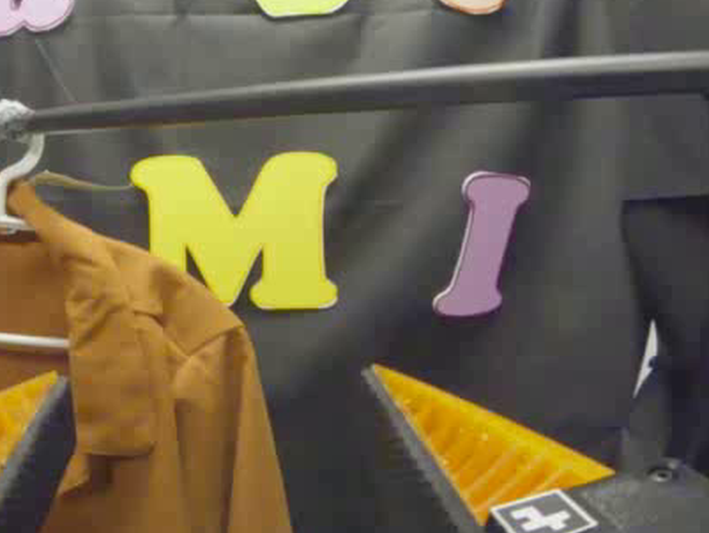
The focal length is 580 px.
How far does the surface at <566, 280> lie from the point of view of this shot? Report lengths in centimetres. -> 104.0cm
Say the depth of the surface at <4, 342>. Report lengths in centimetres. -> 36.1cm
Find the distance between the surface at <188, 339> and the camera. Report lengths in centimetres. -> 40.2cm
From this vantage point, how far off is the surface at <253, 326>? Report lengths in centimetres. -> 94.3cm
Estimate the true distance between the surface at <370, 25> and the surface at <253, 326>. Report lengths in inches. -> 25.6in
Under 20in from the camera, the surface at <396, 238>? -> No
